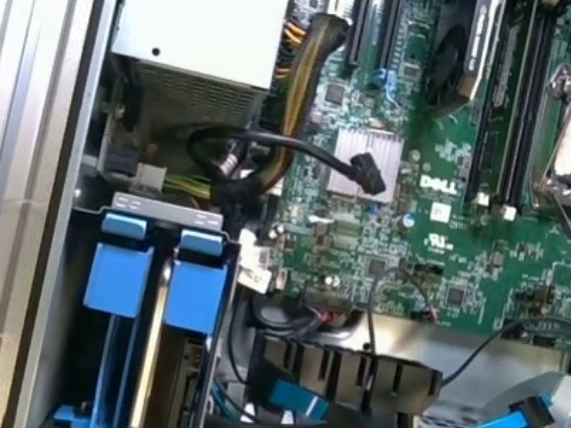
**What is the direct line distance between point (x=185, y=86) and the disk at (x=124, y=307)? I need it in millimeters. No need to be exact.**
96mm

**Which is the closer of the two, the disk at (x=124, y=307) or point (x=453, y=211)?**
the disk at (x=124, y=307)

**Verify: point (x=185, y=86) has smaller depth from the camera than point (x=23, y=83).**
yes

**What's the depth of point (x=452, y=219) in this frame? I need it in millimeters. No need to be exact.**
394mm

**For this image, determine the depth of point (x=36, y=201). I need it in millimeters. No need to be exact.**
362mm

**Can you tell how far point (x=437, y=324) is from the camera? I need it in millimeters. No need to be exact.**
389mm

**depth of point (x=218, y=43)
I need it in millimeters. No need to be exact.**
219mm

